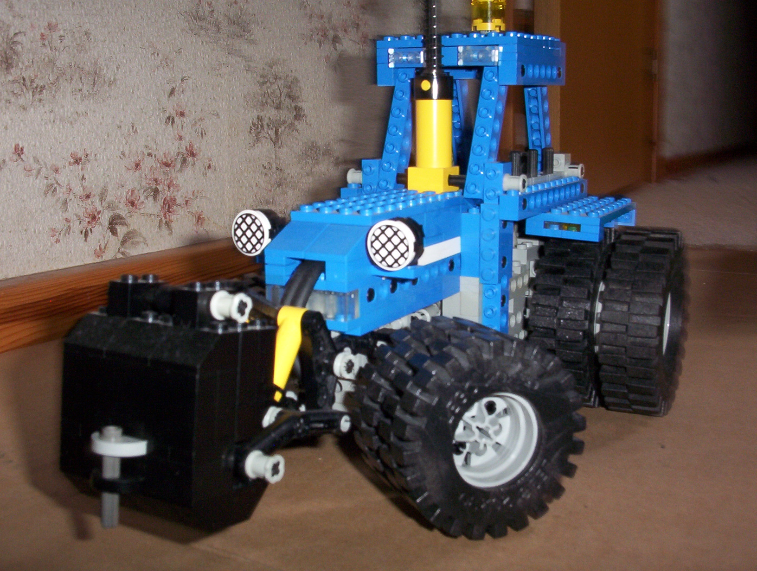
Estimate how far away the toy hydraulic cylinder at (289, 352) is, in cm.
27.5
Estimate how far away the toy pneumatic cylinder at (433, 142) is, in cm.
35.1
